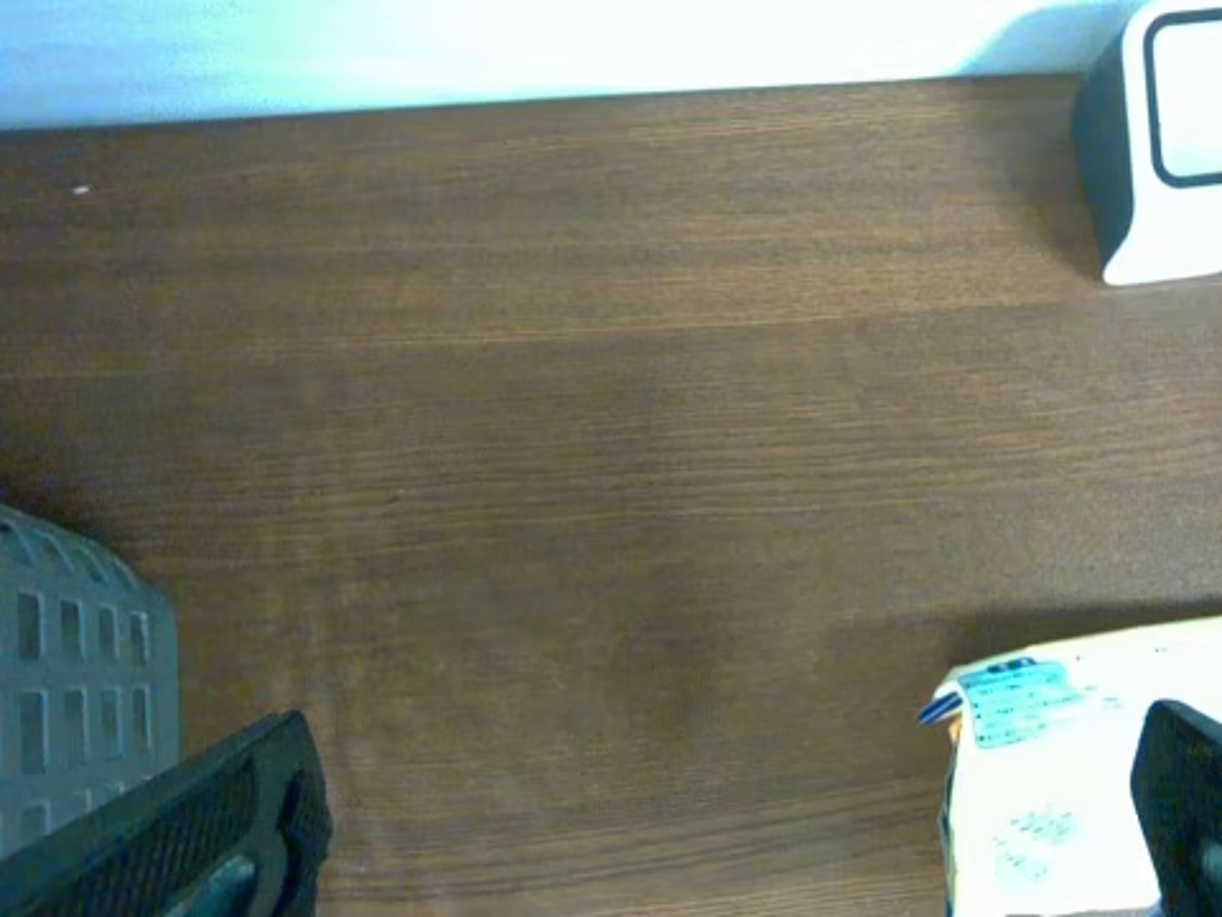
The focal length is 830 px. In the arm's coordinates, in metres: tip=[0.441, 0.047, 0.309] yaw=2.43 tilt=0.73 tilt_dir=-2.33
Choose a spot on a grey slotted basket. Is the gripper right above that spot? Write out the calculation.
Grey slotted basket: at (49, 722)
Where the gripper would land: (701, 703)
Offset right in the image ≈ -0.239 m
Offset up in the image ≈ -0.007 m
Image right, in the arm's axes = (cos(yaw), sin(yaw)) = (cos(2.43), sin(2.43)) = (-0.757, 0.653)
Image up, in the arm's axes = (-sin(yaw), cos(yaw)) = (-0.653, -0.757)
Move = offset right × image right + offset up × image up = -0.239 × (-0.757, 0.653) + (-0.007) × (-0.653, -0.757) = (0.185, -0.151) m
Target = tip + move = (0.441, 0.047) + (0.185, -0.151) = (0.626, -0.104) m
Distance to move = √(0.185² + (-0.151)²) = 0.239 m
Lined up (within 0.02 m)? 0.239 ≥ 0.02, so no
